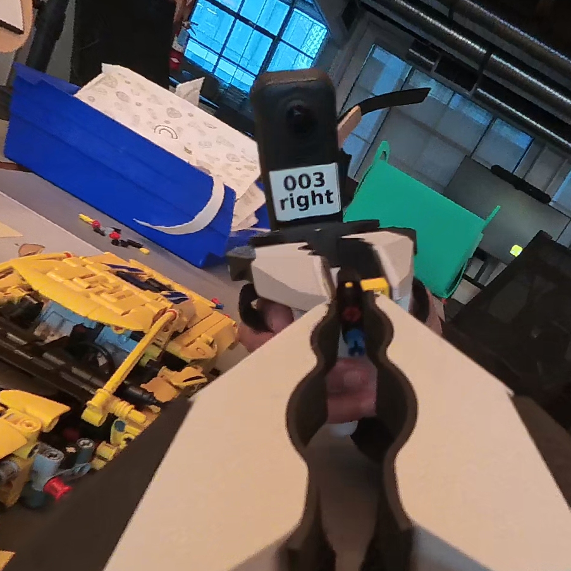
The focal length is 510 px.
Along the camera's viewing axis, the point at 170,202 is 61.6 cm out.
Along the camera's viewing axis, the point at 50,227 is 52.9 cm out.
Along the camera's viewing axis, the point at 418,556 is 6.4 cm out.
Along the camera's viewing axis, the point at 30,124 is 65.1 cm out.
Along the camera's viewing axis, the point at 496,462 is 7.4 cm out.
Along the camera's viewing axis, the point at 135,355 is 24.8 cm out.
